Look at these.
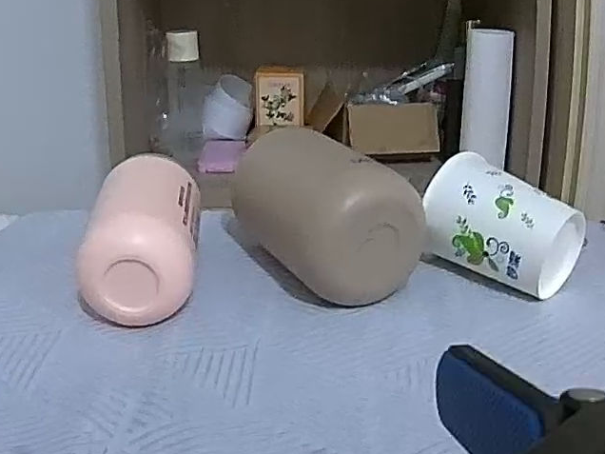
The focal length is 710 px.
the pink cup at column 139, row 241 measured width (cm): 5.6
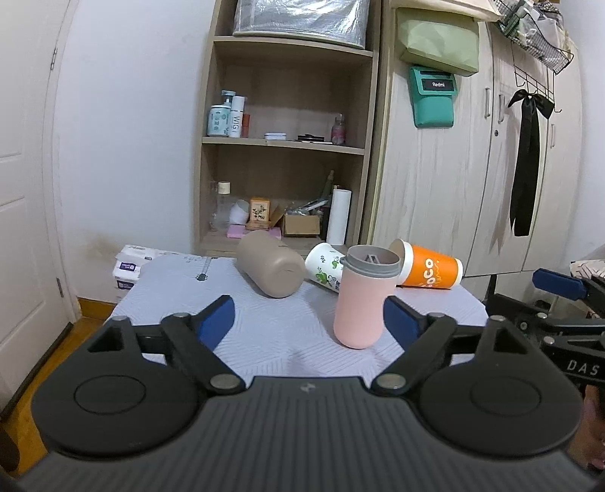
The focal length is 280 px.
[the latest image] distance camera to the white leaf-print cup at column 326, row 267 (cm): 43.0
